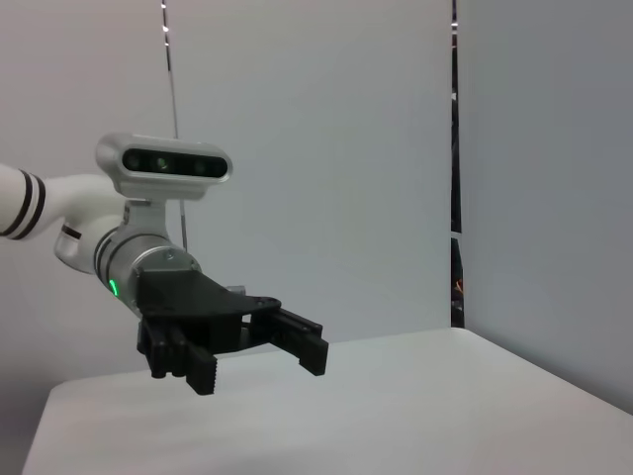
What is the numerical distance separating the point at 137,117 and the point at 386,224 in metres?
0.375

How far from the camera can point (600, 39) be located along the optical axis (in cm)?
63.5

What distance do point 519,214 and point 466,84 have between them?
0.213m

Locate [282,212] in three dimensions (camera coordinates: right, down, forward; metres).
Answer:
(-0.056, -0.037, 0.831)

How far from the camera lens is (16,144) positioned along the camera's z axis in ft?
2.340

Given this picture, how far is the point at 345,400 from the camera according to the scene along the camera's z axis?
2.259ft

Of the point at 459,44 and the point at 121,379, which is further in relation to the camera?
the point at 459,44

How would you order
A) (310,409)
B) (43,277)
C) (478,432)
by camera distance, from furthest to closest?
1. (43,277)
2. (310,409)
3. (478,432)

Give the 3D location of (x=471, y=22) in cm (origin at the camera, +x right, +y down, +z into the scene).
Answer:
(20.8, -30.4, 84.7)

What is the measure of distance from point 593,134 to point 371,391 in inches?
15.09

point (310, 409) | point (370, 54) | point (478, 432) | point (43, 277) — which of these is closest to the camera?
point (478, 432)

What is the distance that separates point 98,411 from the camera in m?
0.683

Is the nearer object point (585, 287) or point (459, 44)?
point (585, 287)

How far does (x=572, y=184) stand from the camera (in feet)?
2.302

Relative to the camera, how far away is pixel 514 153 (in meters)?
0.792

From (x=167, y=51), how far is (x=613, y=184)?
540 mm

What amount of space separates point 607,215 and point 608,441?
0.236 metres

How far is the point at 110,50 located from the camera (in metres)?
0.725

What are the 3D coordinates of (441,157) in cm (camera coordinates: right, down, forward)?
(17.7, -12.1, 89.6)

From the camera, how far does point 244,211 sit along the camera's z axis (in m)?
0.814

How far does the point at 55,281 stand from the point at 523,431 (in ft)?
1.873

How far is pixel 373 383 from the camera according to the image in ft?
2.417
